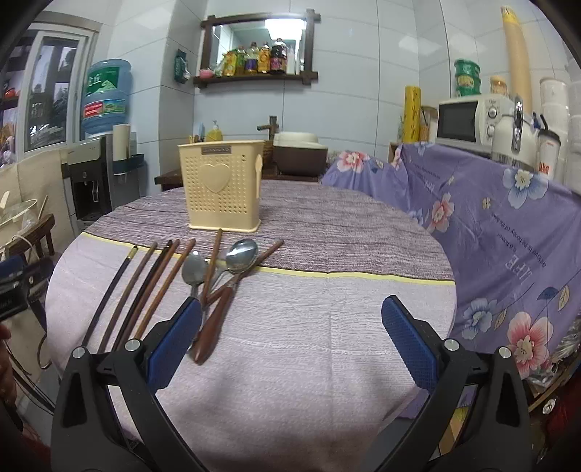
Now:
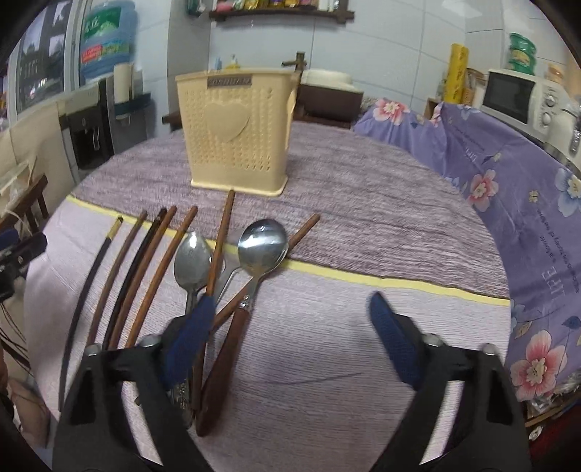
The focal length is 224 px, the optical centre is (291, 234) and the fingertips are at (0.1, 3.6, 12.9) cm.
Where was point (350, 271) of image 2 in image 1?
[304, 271]
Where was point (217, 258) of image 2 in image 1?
[211, 267]
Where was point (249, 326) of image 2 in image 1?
[233, 300]
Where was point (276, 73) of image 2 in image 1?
[247, 143]
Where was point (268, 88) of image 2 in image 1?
[242, 154]
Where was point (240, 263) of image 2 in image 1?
[227, 268]
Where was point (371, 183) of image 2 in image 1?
[327, 219]
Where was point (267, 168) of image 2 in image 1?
[245, 212]
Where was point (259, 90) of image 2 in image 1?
[236, 156]
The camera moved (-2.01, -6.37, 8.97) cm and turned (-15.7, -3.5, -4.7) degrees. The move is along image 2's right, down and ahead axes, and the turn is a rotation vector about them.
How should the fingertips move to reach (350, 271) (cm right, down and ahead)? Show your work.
Match in image 1: (304, 271)
Lens distortion: small
Without the rotation = (304, 271) rotated by (15.7, 3.5, 4.7) degrees = (317, 211)
Parallax in y = 211 - 271 = -60 px
Pixels from centre = 211 - 234 = -23 px
Depth = (focal length * move down - pixels from centre * move ahead) / parallax = (224 * (-6.37) - (-23) * 8.97) / (-60) = (-1426.88 - (-206.31)) / (-60) = -1220.57 / (-60) = 20.3 cm
Right of the camera ≈ 5.6 cm
Down from the camera ≈ 3.5 cm
Offset = (right, down, depth) - fingertips = (5.6, 3.5, 20.3) - (0.1, 3.6, 12.9) = (5.5, -0.1, 7.4) cm
Between the fingers? no
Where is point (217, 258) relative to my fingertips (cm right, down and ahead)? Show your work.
Match in image 1: (211, 267)
Lens distortion: small
Without the rotation = (211, 267) rotated by (15.7, 3.5, 4.7) degrees = (226, 199)
Parallax in y = 199 - 258 = -59 px
Pixels from centre = 199 - 234 = -35 px
Depth = (focal length * move down - pixels from centre * move ahead) / parallax = (224 * (-6.37) - (-35) * 8.97) / (-59) = (-1426.88 - (-313.95)) / (-59) = -1112.93 / (-59) = 18.9 cm
Right of the camera ≈ -6.5 cm
Down from the camera ≈ 2.2 cm
Offset = (right, down, depth) - fingertips = (-6.5, 2.2, 18.9) - (0.1, 3.6, 12.9) = (-6.6, -1.4, 6.0) cm
Between the fingers? no
